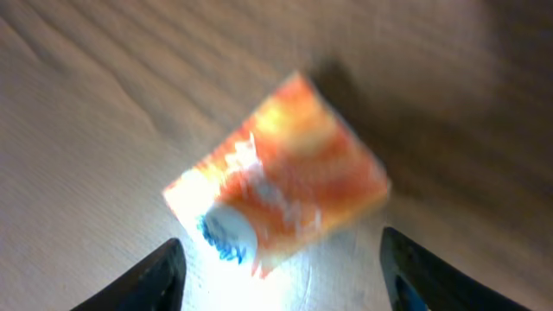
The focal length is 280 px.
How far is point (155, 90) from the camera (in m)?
0.141
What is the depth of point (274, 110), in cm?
9.5
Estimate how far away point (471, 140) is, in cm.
10.7
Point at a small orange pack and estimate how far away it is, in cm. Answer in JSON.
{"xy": [276, 185], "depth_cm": 9.6}
